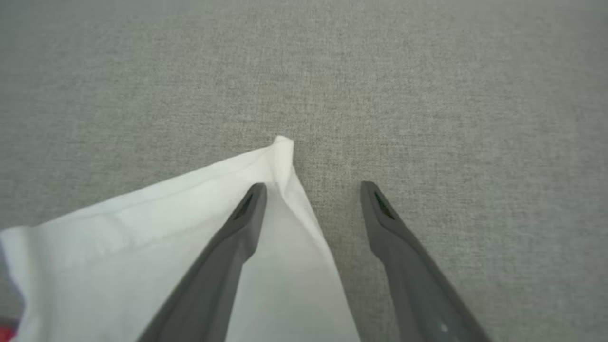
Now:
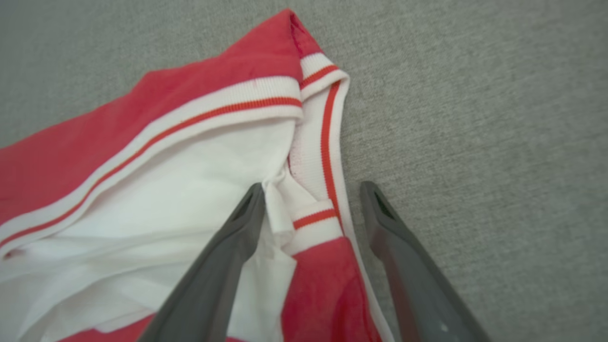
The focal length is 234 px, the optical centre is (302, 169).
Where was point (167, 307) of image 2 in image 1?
on the gripper
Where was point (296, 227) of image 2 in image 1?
moved
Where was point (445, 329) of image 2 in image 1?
on the gripper
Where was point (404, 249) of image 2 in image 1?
on the gripper
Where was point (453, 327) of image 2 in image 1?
on the gripper
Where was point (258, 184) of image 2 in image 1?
moved
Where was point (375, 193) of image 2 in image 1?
on the gripper
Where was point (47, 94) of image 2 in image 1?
out of view
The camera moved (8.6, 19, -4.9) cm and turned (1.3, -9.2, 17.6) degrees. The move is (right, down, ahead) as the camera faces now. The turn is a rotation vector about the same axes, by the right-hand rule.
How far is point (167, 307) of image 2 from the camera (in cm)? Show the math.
Match in image 1: it moves with the camera, so can't triangulate
Depth by eye: about 5.5 cm
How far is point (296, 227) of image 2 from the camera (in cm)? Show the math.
Match in image 1: it moved, so can't triangulate
Depth by eye: about 9.4 cm
